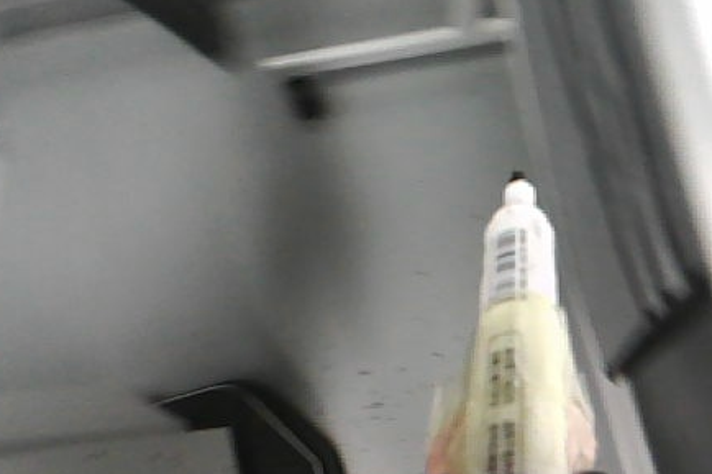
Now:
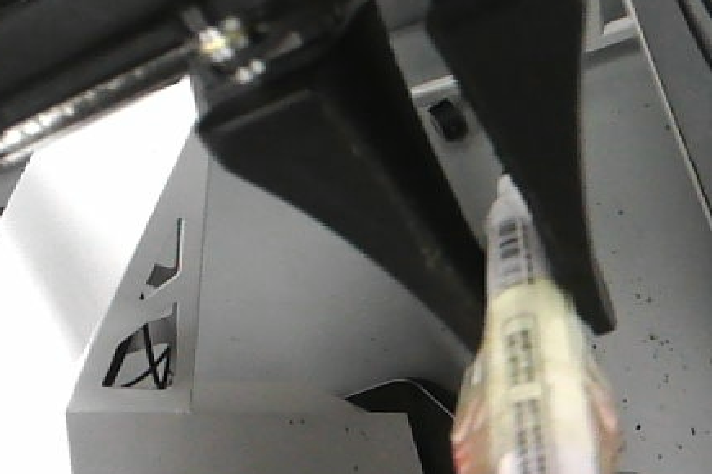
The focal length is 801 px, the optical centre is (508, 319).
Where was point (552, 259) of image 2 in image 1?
moved
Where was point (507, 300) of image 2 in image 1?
moved
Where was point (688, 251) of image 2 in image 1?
hidden
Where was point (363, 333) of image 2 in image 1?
[184, 326]
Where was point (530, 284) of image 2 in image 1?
moved
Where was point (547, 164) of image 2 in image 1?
moved
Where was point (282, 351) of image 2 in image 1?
[87, 340]
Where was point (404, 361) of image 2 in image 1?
[229, 360]
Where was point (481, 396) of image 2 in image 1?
moved
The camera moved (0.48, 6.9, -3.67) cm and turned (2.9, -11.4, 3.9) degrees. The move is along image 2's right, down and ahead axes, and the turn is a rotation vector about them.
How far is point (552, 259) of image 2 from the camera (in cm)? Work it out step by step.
Match in image 1: it moved, so can't triangulate
Estimated depth ≈ 13.9 cm
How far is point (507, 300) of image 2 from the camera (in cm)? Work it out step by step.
Match in image 1: it moved, so can't triangulate
Estimated depth ≈ 13.8 cm
